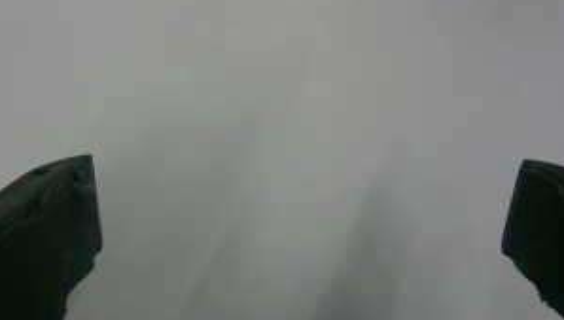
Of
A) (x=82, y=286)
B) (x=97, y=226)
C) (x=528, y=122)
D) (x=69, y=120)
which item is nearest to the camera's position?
(x=97, y=226)

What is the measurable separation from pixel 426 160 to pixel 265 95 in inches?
2.76

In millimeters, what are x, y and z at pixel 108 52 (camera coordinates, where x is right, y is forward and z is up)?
(-76, 175, 47)

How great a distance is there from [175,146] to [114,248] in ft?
0.14

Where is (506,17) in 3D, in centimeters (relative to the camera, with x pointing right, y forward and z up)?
(11.2, 20.9, 7.1)

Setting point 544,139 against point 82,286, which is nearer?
point 82,286

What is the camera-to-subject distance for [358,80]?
0.595ft

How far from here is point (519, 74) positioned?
0.19 meters

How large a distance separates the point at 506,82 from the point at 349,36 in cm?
7.4

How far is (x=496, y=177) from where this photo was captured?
166 millimetres

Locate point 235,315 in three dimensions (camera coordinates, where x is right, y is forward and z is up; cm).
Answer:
(-1.5, 13.2, -5.0)

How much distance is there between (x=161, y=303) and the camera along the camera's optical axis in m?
0.13

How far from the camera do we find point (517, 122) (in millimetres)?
180

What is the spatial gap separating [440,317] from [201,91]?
0.401 ft

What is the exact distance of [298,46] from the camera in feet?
0.61

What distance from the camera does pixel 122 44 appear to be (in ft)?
0.58

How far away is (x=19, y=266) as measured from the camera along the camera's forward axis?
0.06m

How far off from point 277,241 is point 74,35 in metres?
0.13

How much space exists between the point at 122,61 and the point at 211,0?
0.174ft

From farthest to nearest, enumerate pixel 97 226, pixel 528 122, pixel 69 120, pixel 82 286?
pixel 528 122 → pixel 69 120 → pixel 82 286 → pixel 97 226

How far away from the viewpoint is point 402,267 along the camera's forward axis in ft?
0.48

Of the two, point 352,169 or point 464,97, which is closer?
point 352,169

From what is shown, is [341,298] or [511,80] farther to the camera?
[511,80]
